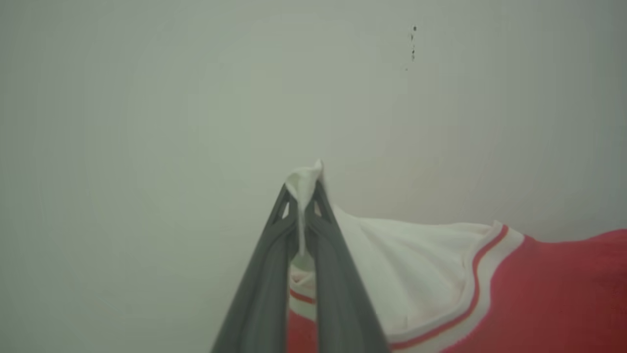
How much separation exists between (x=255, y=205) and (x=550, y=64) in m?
0.436

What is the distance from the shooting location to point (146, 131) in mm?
270

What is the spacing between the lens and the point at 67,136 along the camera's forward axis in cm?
26.6

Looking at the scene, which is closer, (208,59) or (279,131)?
(279,131)

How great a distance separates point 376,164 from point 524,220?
214 mm

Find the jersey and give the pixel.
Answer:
(548,289)

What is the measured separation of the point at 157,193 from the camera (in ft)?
0.892

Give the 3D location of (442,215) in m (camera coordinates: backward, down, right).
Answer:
(-0.294, 0.060, 0.161)

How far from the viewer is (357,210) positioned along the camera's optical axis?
0.944 ft

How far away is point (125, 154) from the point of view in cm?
26.7

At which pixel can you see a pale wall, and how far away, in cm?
(147, 98), 29.3 cm

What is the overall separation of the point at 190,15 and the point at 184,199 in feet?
0.825

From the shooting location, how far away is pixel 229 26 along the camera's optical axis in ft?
1.084

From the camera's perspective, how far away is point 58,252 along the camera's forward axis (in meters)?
0.270

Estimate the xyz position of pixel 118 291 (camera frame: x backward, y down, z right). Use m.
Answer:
(-0.277, 0.152, -0.236)

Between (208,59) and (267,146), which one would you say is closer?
(267,146)

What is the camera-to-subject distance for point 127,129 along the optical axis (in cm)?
27.1

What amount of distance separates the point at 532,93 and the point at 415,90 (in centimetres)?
15.6
